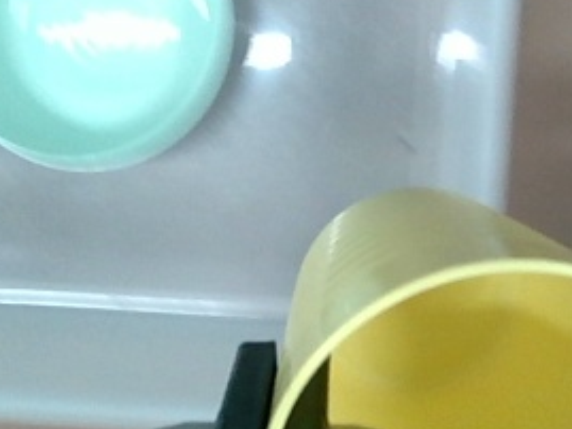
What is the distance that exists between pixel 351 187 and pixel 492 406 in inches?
7.52

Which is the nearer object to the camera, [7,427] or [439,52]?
[439,52]

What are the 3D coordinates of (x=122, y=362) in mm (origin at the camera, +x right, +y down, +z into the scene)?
(-65, 58, 343)

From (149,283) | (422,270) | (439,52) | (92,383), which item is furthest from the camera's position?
(149,283)

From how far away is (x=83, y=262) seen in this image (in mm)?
391

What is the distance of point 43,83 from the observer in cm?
37.6

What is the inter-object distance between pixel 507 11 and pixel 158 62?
16.7cm

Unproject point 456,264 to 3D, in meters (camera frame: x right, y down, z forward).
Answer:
(0.025, 0.007, 0.120)

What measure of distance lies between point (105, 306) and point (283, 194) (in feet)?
0.32

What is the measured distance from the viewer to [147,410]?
30.7cm

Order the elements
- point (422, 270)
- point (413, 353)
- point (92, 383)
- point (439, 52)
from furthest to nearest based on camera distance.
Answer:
point (439, 52) > point (92, 383) > point (413, 353) > point (422, 270)

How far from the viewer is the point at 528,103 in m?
0.36

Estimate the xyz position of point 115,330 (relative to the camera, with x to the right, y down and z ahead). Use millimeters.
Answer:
(-74, 50, 374)

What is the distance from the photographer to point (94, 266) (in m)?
0.39

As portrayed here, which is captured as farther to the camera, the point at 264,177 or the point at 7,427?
the point at 7,427

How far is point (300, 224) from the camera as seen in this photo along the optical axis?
0.38 metres

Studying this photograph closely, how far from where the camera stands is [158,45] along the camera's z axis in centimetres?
36.9

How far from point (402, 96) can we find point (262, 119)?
6.4 cm

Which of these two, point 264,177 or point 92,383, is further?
point 264,177

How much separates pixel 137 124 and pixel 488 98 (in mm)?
168

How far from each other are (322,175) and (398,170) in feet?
0.11

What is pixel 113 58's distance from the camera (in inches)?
14.63

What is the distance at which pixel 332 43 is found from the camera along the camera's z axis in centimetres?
36.3
